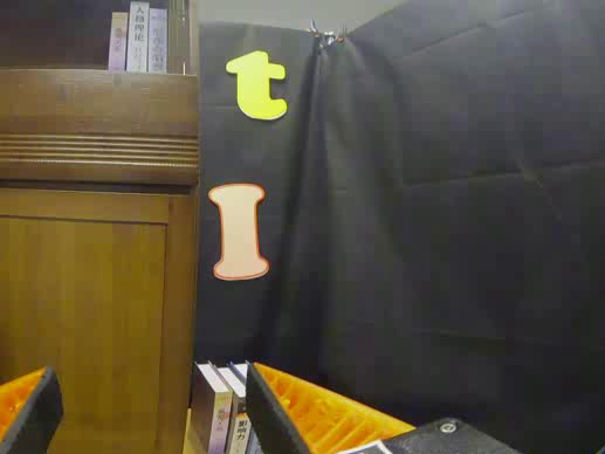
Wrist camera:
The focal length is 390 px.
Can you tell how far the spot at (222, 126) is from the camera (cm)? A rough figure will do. 102 centimeters
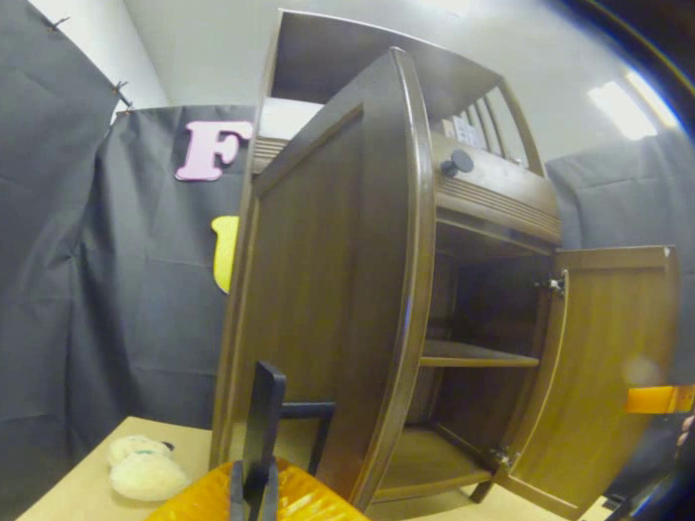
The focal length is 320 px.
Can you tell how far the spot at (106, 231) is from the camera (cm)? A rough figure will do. 67 centimeters
